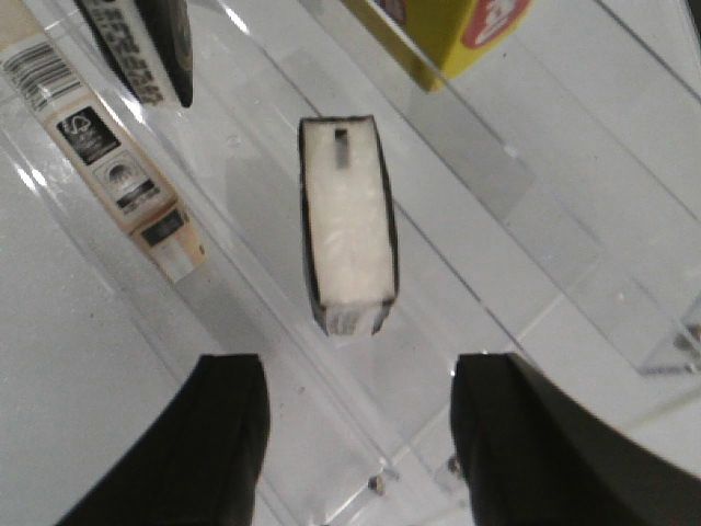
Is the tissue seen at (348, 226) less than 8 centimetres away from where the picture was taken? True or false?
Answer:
false
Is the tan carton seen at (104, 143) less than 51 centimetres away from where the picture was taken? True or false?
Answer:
true
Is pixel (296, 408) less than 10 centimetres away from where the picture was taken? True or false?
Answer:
false
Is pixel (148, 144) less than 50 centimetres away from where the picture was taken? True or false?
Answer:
true
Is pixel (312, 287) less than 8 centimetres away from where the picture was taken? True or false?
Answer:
false
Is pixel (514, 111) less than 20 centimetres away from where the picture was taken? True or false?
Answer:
false
